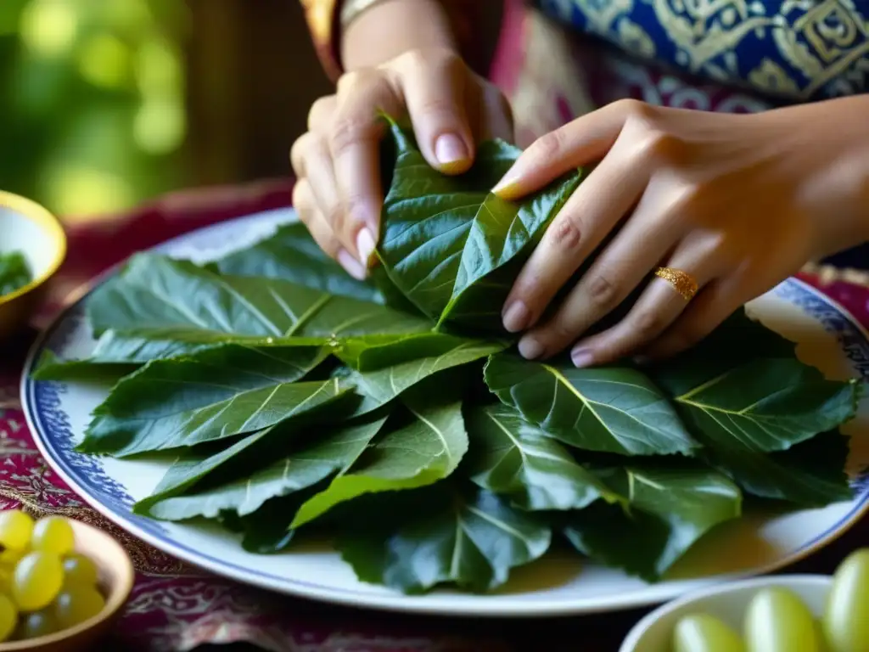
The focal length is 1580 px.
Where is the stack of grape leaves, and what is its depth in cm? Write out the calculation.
Location: (437, 402)
Edge pixels: (47, 354), (844, 458)
Apparent span = √((844 − 47)² + (458 − 354)²) = 804 px
True span ≈ 29.4 cm
Distance = focal length × true span ÷ apparent span = 1580 × 29.4 ÷ 804 = 57.8 cm
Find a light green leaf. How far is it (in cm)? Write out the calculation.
Location: (206, 399)
Edge pixels: (88, 428), (336, 378)
Apparent span = √((336 − 88)² + (428 − 378)²) = 253 px
True span ≈ 9.6 cm
Distance = focal length × true span ÷ apparent span = 1580 × 9.6 ÷ 253 = 60.0 cm
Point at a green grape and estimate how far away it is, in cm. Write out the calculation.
Location: (36, 580)
Edge pixels: (23, 610), (50, 553)
Apparent span = √((50 − 23)² + (610 − 553)²) = 63 px
True span ≈ 2.0 cm
Distance = focal length × true span ÷ apparent span = 1580 × 2.0 ÷ 63 = 50.2 cm
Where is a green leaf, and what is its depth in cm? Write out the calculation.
Location: (231, 306)
Edge pixels: (93, 295), (429, 324)
Apparent span = √((429 − 93)² + (324 − 295)²) = 337 px
True span ≈ 14.6 cm
Distance = focal length × true span ÷ apparent span = 1580 × 14.6 ÷ 337 = 68.5 cm
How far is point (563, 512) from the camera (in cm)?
53.1
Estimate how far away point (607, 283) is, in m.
0.584
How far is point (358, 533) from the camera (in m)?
0.532
